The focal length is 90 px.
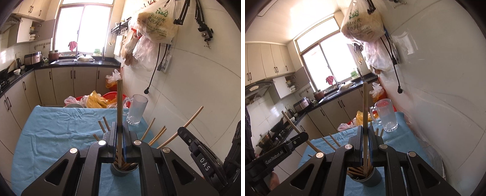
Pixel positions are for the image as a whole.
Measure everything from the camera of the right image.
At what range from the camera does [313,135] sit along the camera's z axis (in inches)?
57.48

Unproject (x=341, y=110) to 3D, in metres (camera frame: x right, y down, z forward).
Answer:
(-0.386, 0.114, 1.552)

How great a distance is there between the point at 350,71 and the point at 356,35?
155.9 centimetres

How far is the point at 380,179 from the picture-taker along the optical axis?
0.775ft

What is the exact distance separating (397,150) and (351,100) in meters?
1.239

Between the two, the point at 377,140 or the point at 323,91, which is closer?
the point at 377,140

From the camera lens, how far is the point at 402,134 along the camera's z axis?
0.389 m

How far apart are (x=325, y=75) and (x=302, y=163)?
1882 millimetres

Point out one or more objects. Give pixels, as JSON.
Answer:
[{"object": "stove", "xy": [276, 134]}]

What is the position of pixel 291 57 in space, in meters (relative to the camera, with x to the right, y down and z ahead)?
(-1.775, -1.135, 1.538)

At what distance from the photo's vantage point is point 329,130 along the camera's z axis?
1697 mm

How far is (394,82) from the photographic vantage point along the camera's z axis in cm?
71.7

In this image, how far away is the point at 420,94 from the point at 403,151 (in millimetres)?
272

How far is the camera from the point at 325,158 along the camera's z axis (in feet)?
0.205

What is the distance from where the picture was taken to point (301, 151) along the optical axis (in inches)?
39.59

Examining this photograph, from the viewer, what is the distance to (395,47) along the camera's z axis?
1.318ft

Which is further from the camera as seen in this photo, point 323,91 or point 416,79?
point 323,91

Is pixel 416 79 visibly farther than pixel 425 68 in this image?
Yes
